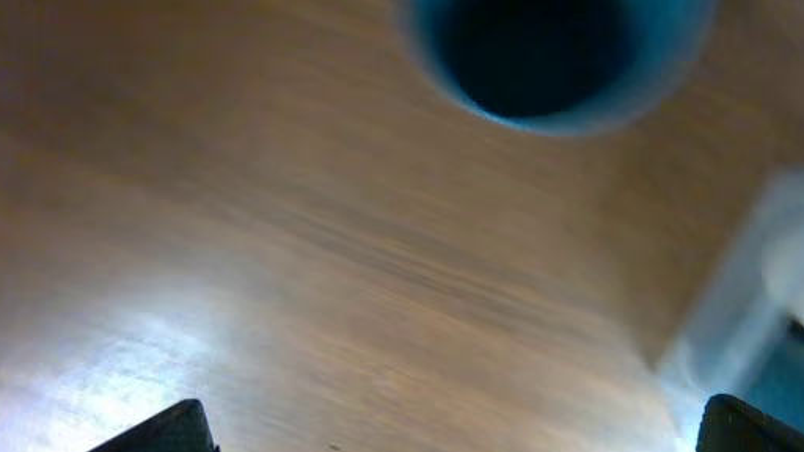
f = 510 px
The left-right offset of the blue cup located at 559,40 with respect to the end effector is 2.4 in right.
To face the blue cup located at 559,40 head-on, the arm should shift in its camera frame up.
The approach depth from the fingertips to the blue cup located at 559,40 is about 10.4 in.
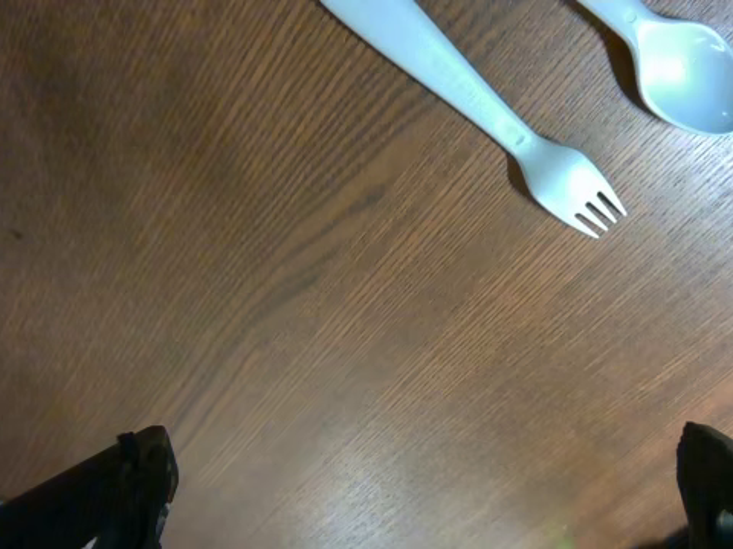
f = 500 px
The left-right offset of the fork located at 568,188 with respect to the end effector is 2.5 in right.
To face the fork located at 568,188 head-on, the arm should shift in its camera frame up.
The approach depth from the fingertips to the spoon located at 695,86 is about 5.1 in.
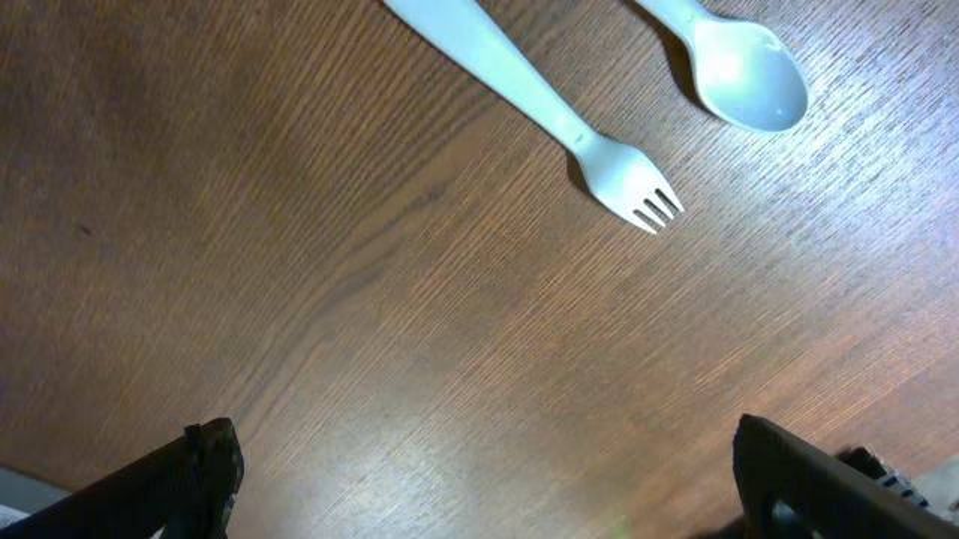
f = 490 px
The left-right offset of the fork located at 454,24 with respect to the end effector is 0.3 in left.
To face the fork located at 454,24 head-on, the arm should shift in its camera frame up.
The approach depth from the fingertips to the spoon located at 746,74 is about 5.1 in.
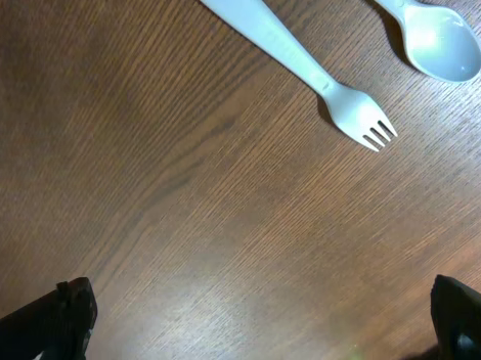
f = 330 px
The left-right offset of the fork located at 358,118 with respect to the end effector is 2.5 in right.
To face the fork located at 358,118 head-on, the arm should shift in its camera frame up.
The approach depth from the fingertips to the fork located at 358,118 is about 5.0 in.
